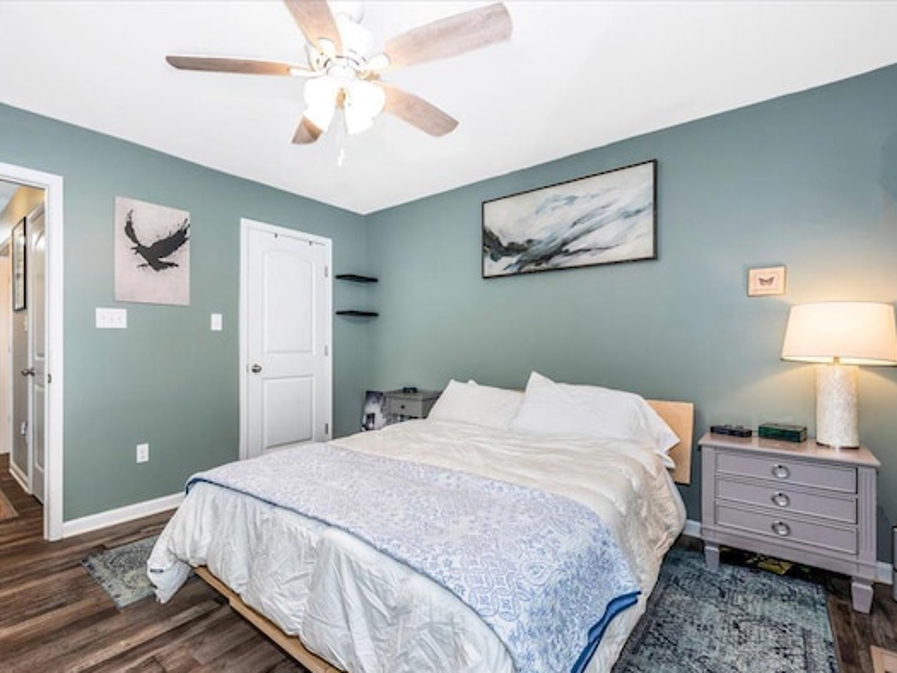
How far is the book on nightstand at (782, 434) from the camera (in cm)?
227.5
